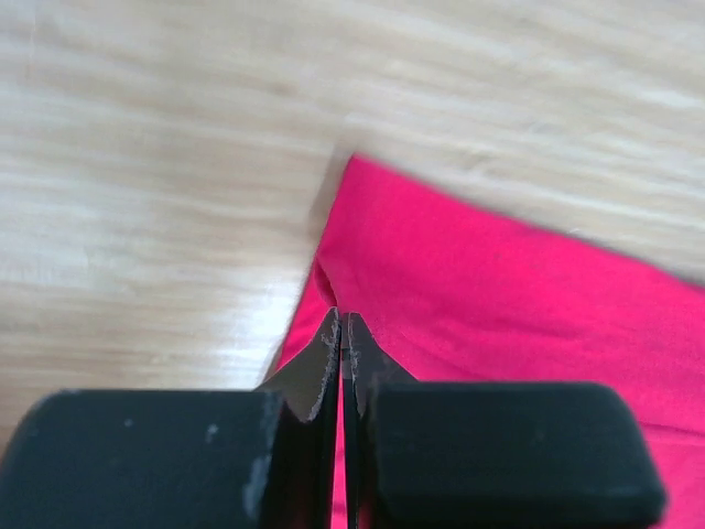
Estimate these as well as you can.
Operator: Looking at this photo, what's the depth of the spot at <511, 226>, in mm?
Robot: 238 mm.
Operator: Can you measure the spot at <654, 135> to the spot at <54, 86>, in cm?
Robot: approx 30.0 cm
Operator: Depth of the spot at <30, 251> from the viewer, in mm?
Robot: I'd estimate 191 mm.
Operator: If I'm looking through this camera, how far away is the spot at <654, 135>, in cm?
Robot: The camera is 24.1 cm from the spot at <654, 135>.
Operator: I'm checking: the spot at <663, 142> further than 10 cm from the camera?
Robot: yes
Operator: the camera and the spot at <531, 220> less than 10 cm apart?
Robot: no
